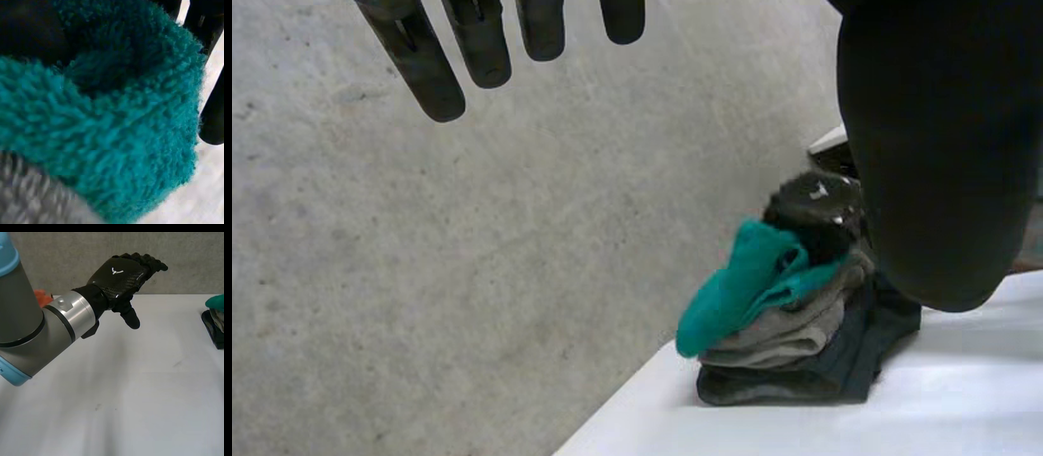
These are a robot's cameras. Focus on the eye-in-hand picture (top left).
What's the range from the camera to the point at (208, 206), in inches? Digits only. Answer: 19.6
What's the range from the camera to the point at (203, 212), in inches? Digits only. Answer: 19.5
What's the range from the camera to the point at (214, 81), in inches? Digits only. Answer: 20.2
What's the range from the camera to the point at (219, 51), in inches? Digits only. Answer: 20.4
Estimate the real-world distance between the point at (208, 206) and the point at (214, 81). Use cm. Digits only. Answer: 21.0
